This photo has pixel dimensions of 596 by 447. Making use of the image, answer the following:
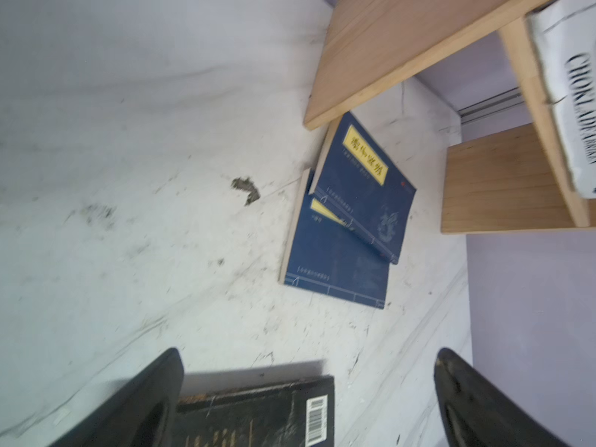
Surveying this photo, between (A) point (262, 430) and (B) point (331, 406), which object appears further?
(B) point (331, 406)

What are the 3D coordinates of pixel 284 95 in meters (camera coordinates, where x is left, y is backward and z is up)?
(0.016, -0.300, 0.143)

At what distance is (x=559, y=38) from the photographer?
15.4 cm

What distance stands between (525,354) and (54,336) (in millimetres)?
801

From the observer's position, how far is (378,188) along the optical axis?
1.177 feet

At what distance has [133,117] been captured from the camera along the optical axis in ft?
0.689

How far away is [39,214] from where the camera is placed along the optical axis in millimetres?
176

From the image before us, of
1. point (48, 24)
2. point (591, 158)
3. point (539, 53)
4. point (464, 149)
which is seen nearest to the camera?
point (539, 53)

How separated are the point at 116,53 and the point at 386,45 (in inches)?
9.16

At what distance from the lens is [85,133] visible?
19.2 centimetres

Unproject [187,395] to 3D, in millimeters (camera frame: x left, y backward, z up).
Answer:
(93, -221, -137)

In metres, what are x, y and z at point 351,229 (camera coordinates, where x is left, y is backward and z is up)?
(-0.072, -0.336, -0.007)

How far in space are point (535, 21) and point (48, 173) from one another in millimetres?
332

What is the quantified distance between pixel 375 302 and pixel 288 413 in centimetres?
17.6

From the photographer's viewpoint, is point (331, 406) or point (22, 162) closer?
point (22, 162)

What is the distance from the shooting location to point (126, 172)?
0.673 feet

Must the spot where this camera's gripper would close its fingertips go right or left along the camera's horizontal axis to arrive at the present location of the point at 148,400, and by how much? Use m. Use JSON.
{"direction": "left", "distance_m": 0.048}

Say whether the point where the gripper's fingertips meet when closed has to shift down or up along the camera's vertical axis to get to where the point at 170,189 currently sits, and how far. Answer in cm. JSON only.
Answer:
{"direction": "up", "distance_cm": 7.7}

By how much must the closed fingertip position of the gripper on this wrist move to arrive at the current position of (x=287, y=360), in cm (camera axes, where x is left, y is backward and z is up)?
(1.6, -18.4, -9.1)

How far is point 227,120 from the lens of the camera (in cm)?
25.6

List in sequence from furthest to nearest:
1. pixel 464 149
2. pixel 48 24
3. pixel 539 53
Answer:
pixel 464 149 → pixel 48 24 → pixel 539 53

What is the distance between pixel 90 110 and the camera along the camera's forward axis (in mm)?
195

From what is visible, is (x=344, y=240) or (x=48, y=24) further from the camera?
(x=344, y=240)

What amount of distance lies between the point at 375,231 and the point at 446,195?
30.2 centimetres

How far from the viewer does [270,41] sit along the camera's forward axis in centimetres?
29.3

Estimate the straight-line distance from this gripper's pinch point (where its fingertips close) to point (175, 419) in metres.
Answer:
0.163

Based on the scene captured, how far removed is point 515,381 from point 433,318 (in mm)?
302
